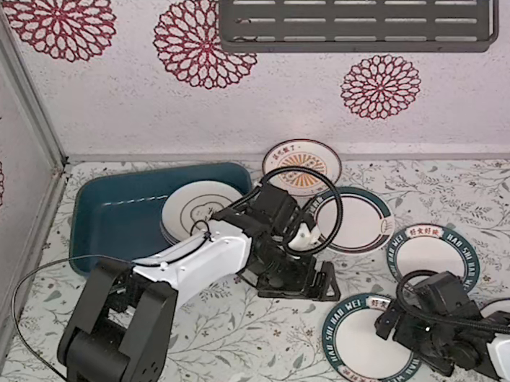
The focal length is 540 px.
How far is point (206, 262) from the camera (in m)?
0.619
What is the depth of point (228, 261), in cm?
69.0
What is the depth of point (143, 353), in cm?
52.1
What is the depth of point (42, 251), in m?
1.088
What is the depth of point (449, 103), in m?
1.192
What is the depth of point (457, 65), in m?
1.118
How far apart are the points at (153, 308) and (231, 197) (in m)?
0.623
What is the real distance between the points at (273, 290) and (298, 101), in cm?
48.7
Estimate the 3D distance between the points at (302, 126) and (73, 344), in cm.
81.2
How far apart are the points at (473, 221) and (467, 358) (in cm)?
51.7
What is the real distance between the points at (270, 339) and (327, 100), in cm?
53.6
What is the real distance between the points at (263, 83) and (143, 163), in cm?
33.9
